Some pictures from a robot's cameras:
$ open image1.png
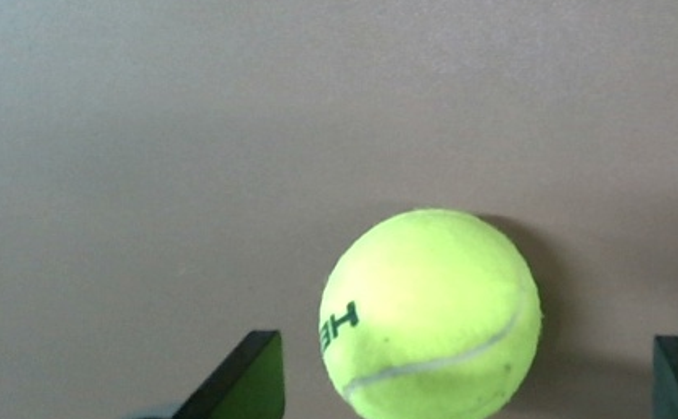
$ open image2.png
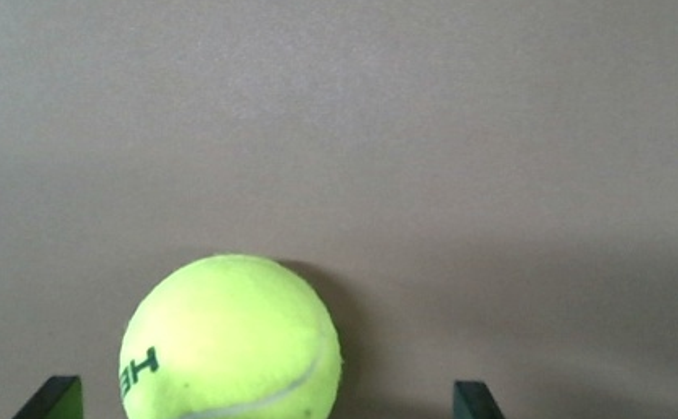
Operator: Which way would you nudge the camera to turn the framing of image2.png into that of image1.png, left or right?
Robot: left
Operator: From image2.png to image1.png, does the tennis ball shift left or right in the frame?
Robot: right
